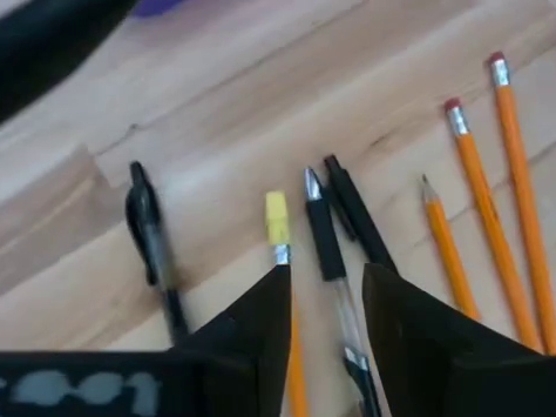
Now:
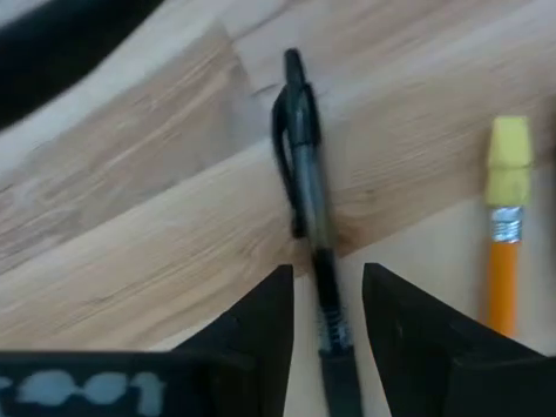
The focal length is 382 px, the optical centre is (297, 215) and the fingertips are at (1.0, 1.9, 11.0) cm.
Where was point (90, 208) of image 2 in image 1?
out of view
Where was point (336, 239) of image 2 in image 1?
[178, 283]
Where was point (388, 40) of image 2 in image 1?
[196, 152]
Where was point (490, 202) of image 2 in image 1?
[271, 243]
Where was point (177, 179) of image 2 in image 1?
[59, 255]
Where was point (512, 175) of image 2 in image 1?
[279, 226]
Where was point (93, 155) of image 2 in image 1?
out of view
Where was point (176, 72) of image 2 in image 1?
[51, 181]
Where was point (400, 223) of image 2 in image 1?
[219, 266]
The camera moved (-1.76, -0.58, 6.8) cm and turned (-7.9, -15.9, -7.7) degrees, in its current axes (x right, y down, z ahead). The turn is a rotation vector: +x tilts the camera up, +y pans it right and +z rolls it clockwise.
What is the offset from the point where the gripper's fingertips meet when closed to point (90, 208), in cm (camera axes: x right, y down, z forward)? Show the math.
Match in image 1: out of view, so can't triangulate
Depth ≈ 12.4 cm
Right of the camera = (x - centre x) × depth / focal length = (90 - 297) × 12.4 / 382 = -6.7 cm
Down from the camera = (y - centre y) × depth / focal length = (208 - 215) × 12.4 / 382 = -0.2 cm
Offset = (right, down, depth) - fingertips = (-6.7, -0.2, 12.4) - (1.0, 1.9, 11.0) = (-7.7, -2.1, 1.4) cm
If I closed now, would that point be between the fingertips? no
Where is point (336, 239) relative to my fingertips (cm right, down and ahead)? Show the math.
Match in image 1: (178, 283)
Lens distortion: small
With the camera's turn undone = (178, 283) rotated by (7.9, 15.9, 7.7) degrees = (284, 219)
Parallax in x = 284 - 336 = -52 px
Pixels from centre = 284 - 297 = -13 px
Depth = (focal length × move right - pixels from centre × move ahead) / parallax = (382 × (-1.76) - (-13) × 6.8) / (-52) = (-672.32 - (-88.4)) / (-52) = -583.92 / (-52) = 11.2 cm
Right of the camera = (x - centre x) × depth / focal length = (336 - 297) × 11.2 / 382 = 1.1 cm
Down from the camera = (y - centre y) × depth / focal length = (239 - 215) × 11.2 / 382 = 0.7 cm
Offset = (right, down, depth) - fingertips = (1.1, 0.7, 11.2) - (1.0, 1.9, 11.0) = (0.1, -1.2, 0.2) cm
If I closed now, would that point be between the fingertips? maybe
